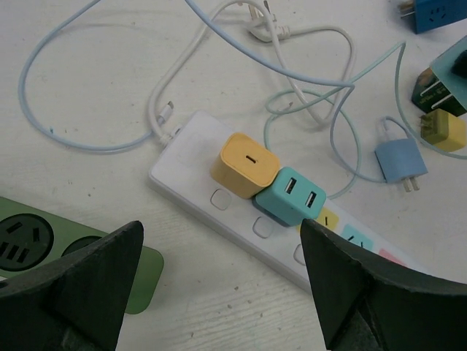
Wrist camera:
Query: Is it wrong to say the green power strip isn't to the right of the light blue plug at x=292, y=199?
Result: no
Query: If a person described the green power strip as being to the left of the light blue plug here, did they get it right?
Result: yes
